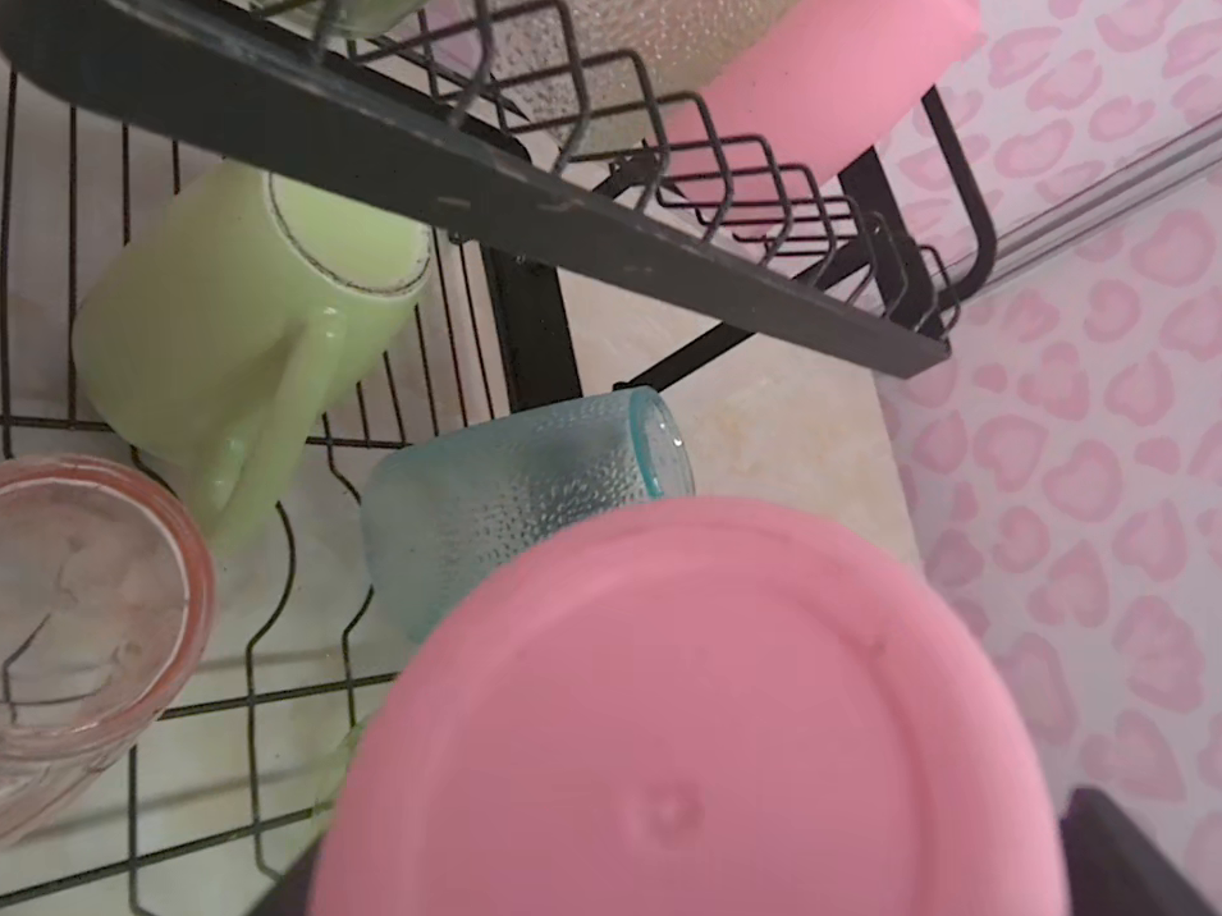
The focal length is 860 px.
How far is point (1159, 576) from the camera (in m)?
0.750
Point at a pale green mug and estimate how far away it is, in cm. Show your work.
Location: (239, 319)
Opposite edges: (126, 250), (336, 400)
Apparent span = √((336 - 126)² + (400 - 250)²) = 258 px
Physical span ≈ 8.2 cm
Distance = focal length × physical span / apparent span = 860 × 8.2 / 258 = 27.3 cm
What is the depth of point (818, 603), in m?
0.075
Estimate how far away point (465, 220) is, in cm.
14.6
